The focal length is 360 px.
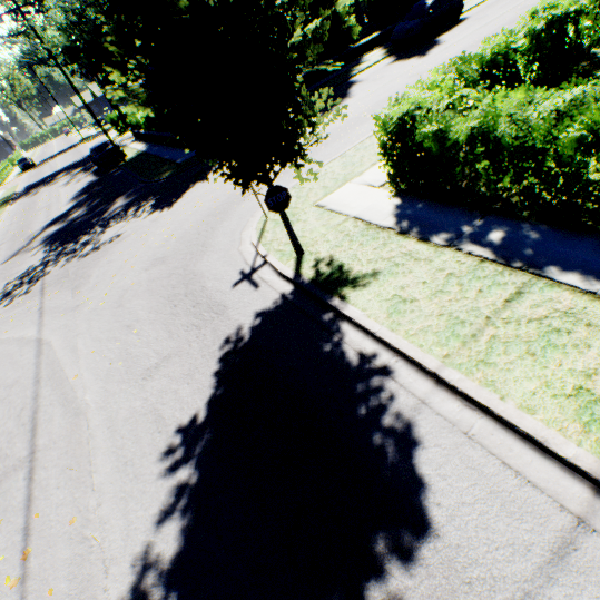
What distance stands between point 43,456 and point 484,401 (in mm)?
6839

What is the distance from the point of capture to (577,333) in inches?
157

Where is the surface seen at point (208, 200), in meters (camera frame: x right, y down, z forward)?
(-3.24, -3.55, 12.98)

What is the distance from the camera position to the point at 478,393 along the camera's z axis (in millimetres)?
3918

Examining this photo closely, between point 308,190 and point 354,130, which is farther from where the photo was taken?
point 354,130

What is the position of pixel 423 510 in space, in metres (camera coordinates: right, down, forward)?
(1.21, 2.05, 3.39)

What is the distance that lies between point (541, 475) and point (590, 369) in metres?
1.30

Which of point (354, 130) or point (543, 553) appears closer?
point (543, 553)

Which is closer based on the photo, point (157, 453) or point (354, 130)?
point (157, 453)

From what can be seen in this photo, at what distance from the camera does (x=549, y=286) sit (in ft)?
15.1

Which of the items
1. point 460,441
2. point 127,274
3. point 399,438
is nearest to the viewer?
point 460,441

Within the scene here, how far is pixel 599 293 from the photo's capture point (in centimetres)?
426

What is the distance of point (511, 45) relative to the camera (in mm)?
7788

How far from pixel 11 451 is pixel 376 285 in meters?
7.07

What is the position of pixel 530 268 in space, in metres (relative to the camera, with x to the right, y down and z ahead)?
(3.31, -0.45, 4.97)

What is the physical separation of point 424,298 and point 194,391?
396cm

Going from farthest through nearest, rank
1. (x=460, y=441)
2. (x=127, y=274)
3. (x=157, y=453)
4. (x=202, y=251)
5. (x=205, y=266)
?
(x=127, y=274)
(x=202, y=251)
(x=205, y=266)
(x=157, y=453)
(x=460, y=441)

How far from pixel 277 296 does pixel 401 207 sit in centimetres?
327

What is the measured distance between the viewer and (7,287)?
14110 mm

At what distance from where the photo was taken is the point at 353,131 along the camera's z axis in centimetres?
1289

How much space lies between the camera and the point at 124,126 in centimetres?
4599

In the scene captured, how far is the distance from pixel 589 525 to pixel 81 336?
9715mm

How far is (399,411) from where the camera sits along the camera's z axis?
4257 mm
